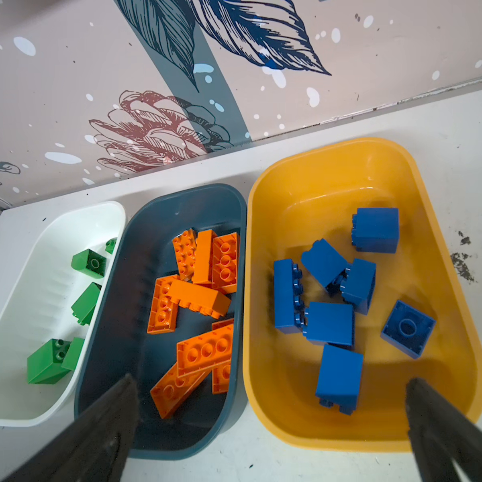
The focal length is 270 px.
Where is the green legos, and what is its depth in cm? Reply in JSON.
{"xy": [48, 362], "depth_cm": 31.8}
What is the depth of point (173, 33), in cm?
34.1
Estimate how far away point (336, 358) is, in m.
0.222
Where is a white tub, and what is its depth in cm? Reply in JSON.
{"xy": [4, 401], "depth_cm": 31.2}
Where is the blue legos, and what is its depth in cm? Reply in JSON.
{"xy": [329, 324], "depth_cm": 23.5}
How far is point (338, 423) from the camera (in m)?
0.214
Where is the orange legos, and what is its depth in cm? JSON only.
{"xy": [203, 350], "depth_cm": 27.0}
